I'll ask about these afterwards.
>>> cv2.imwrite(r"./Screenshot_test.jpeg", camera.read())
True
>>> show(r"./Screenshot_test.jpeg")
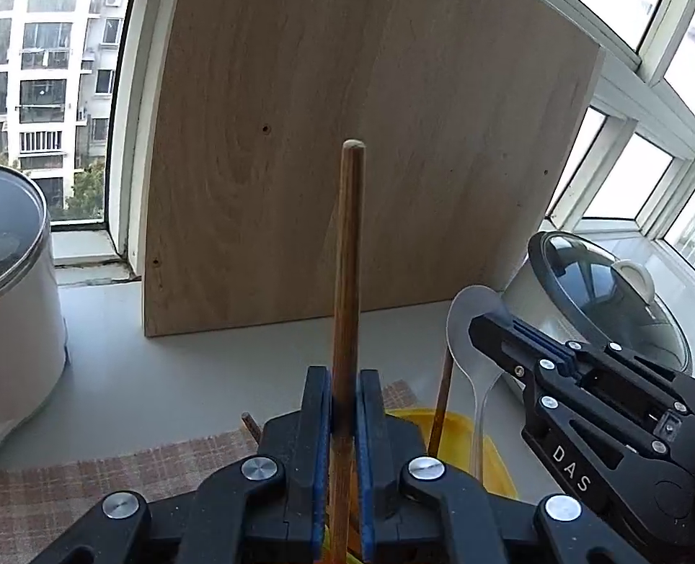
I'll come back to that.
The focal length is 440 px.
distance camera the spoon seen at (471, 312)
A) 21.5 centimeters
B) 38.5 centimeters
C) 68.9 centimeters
A

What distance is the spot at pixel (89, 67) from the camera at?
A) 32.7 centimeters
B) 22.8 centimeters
A

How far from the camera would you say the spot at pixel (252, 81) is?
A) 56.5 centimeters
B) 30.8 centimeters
B

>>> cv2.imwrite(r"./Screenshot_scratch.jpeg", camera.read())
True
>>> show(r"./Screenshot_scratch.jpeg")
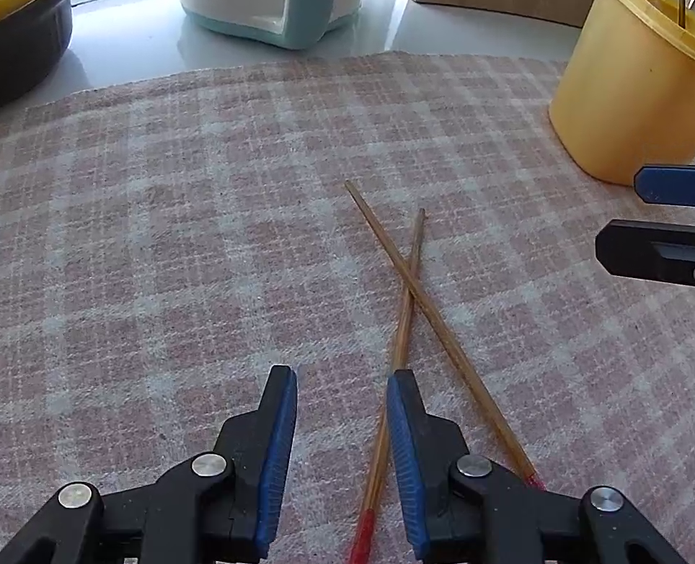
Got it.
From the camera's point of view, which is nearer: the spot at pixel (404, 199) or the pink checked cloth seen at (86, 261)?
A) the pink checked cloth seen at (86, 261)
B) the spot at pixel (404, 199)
A

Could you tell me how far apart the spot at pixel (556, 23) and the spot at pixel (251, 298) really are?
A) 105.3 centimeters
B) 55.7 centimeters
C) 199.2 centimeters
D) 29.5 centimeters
B

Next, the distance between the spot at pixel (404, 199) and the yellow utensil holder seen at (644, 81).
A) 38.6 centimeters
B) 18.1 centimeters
B

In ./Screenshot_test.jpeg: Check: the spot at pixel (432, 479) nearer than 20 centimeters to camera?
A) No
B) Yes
B

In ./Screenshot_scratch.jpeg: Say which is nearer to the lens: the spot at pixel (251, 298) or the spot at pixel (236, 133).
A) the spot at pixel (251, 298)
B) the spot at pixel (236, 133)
A

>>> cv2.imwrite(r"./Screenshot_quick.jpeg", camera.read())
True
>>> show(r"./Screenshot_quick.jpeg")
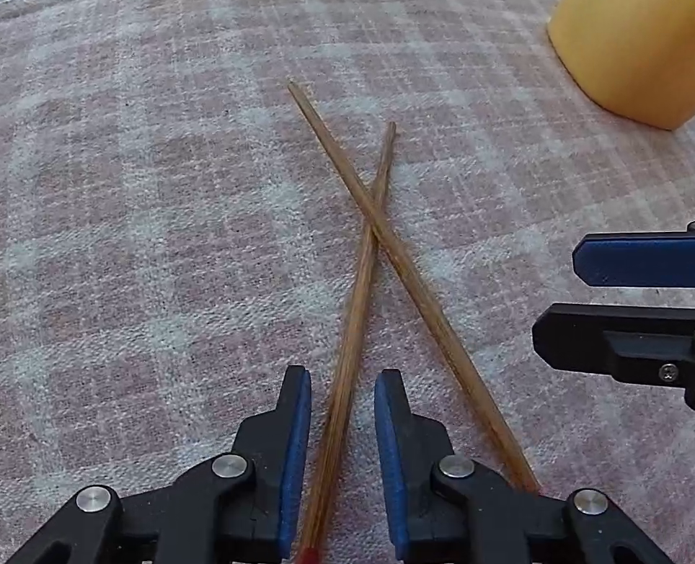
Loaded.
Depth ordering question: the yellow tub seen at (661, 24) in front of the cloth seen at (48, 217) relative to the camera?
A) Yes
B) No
B

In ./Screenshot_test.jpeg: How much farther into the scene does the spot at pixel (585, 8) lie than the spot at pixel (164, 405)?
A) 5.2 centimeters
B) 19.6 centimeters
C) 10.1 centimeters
B

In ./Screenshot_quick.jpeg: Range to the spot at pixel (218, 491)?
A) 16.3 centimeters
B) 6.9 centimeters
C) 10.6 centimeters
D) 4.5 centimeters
B

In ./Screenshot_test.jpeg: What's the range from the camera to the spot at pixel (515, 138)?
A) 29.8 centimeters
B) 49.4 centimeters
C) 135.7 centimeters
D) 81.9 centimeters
B

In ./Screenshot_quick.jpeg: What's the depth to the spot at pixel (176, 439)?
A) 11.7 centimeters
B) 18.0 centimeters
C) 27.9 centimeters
A

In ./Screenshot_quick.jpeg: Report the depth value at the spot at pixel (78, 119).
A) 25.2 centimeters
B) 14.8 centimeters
B

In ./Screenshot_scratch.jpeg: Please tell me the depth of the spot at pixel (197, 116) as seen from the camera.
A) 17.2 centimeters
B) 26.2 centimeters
B

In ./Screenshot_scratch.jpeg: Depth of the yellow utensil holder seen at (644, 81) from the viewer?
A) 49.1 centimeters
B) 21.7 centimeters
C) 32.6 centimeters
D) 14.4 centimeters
B

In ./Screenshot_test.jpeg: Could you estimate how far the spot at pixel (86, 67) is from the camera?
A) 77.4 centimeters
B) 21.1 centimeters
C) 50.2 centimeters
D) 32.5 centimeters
D

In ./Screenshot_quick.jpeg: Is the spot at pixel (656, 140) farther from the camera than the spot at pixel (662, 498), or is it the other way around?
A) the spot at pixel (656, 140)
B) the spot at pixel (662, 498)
A

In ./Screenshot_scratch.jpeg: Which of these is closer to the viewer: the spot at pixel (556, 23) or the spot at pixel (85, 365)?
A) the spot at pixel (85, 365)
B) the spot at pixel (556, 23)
A

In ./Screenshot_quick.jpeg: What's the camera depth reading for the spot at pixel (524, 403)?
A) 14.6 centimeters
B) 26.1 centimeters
A

